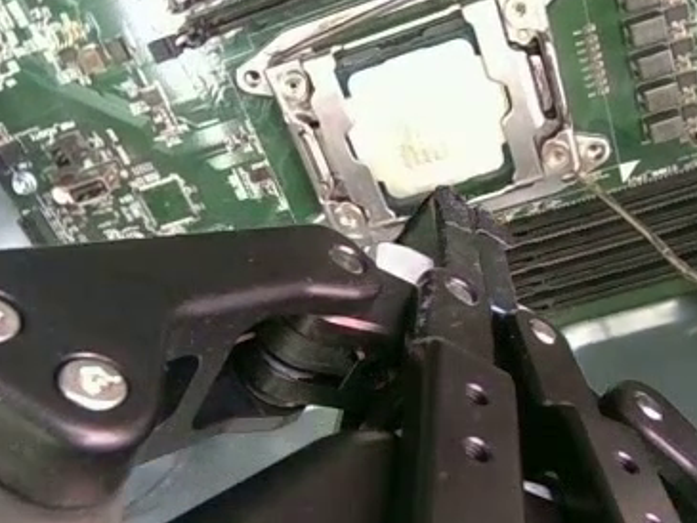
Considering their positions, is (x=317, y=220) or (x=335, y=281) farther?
(x=317, y=220)

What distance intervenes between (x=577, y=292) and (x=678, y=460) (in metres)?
0.163

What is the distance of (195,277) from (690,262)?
0.207 m

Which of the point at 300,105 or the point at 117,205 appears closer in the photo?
the point at 300,105

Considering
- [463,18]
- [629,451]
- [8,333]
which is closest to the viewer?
[8,333]

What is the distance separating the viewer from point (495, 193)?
24.1 centimetres

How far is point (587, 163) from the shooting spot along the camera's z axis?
23.6 centimetres

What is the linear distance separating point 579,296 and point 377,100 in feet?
0.330

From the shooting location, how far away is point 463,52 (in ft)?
0.713

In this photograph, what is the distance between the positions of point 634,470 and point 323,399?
44 mm

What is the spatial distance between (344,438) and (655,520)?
0.036 m

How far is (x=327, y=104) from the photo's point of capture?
230 millimetres

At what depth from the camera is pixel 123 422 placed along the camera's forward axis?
0.069 metres

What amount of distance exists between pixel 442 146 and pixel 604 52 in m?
0.055

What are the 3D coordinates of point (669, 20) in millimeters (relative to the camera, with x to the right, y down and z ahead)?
(93, -70, 214)

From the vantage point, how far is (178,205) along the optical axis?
26.0 cm

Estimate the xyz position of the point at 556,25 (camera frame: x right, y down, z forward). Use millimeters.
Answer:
(61, -69, 219)

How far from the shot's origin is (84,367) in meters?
0.072

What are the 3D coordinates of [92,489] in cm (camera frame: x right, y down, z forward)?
(-2.3, 2.1, 6.9)

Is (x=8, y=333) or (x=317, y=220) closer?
(x=8, y=333)

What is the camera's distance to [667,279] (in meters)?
0.255

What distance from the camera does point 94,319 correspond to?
0.078m

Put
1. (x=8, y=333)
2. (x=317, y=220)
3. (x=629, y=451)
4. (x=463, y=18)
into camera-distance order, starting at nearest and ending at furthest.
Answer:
1. (x=8, y=333)
2. (x=629, y=451)
3. (x=463, y=18)
4. (x=317, y=220)
